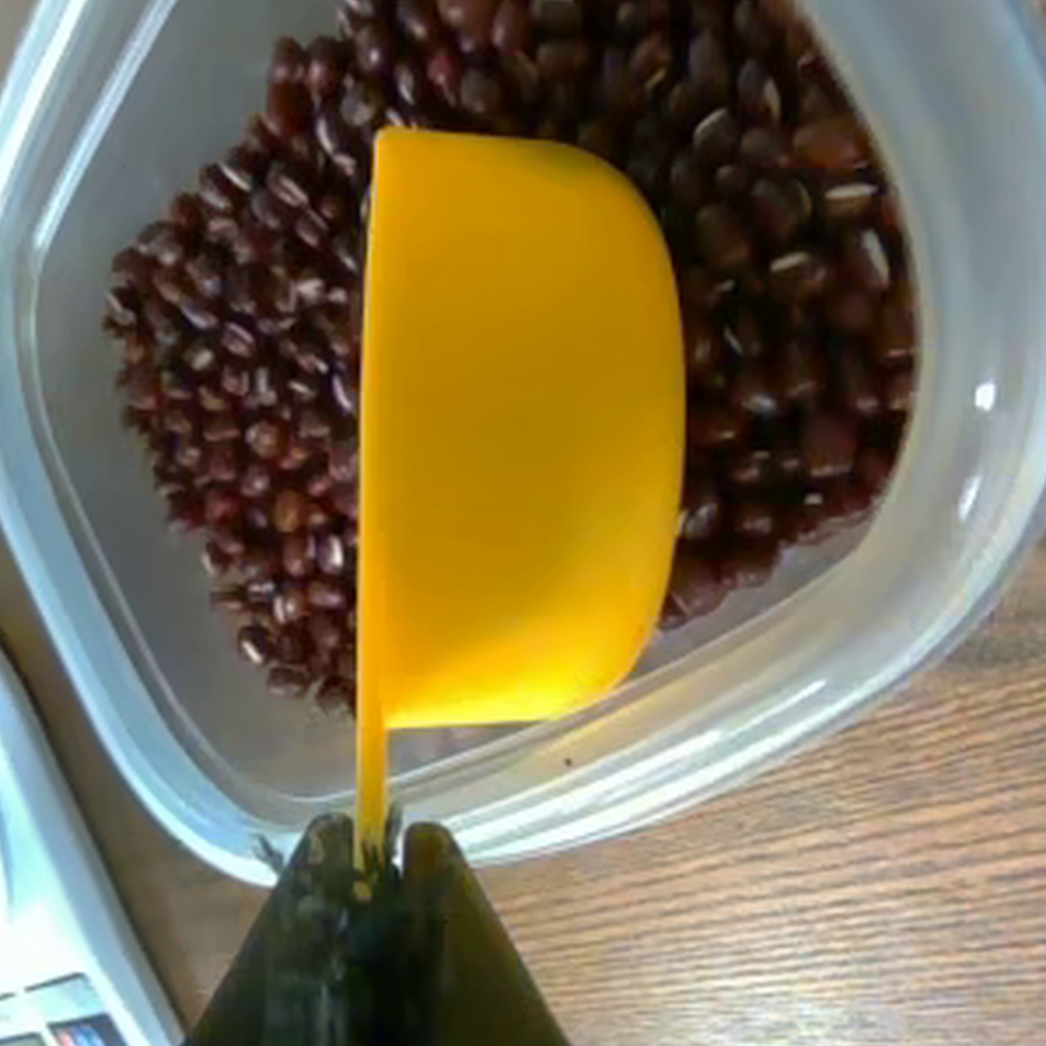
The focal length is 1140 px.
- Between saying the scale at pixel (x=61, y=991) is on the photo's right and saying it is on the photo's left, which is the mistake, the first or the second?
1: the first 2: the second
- 1
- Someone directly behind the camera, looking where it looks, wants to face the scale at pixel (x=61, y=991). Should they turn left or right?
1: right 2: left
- 2
